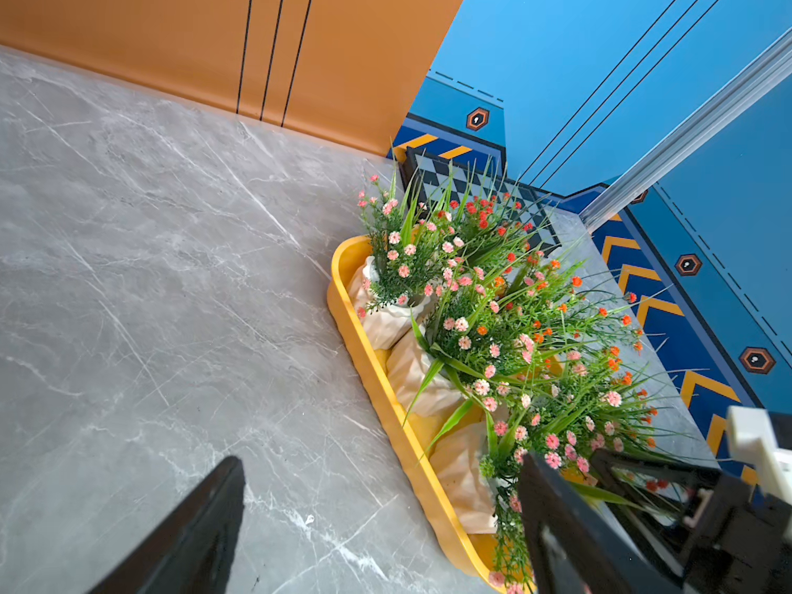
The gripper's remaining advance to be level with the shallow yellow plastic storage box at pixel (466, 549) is 97 millimeters.
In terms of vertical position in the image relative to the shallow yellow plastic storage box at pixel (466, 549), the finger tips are further up.
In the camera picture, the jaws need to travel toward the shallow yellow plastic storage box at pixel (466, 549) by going down.
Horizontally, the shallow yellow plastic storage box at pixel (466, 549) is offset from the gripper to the right.
